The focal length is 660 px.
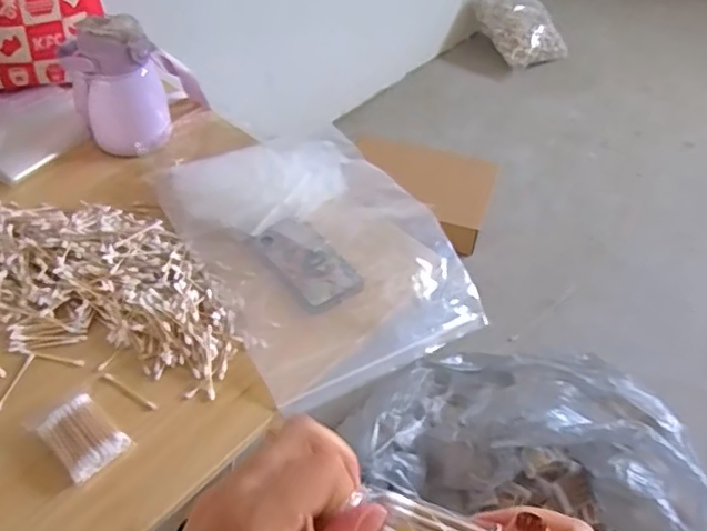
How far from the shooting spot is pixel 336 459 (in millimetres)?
286

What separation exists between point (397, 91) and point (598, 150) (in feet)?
1.83

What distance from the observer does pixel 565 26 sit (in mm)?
2120

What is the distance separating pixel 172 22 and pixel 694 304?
130.6 centimetres

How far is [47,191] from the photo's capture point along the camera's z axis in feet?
2.76

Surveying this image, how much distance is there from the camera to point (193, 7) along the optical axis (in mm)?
1417

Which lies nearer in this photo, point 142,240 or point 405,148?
point 142,240

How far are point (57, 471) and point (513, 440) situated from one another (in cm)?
65.9

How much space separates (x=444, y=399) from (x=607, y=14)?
157.6 cm

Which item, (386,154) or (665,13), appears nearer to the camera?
(386,154)

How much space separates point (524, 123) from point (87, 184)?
1.24 metres

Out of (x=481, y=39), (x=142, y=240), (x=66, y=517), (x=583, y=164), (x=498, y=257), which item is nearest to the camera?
(x=66, y=517)

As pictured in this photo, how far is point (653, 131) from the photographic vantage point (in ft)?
5.80

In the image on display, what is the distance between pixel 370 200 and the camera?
0.83 meters

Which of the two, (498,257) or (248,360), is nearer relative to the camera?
(248,360)

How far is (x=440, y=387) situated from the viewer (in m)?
1.24

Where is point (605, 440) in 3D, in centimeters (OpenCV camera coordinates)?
(37.8, 26.3, 100.2)

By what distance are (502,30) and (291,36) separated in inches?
28.42

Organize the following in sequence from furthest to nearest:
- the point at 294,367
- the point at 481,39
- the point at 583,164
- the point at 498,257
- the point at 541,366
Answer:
the point at 481,39
the point at 583,164
the point at 498,257
the point at 541,366
the point at 294,367

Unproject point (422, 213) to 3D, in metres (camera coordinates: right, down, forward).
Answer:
(0.086, -0.065, 0.832)

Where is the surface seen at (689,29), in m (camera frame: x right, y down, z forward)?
(1.070, -0.750, 2.114)

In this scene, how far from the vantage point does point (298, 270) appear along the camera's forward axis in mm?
750

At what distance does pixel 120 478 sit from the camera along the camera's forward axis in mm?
602
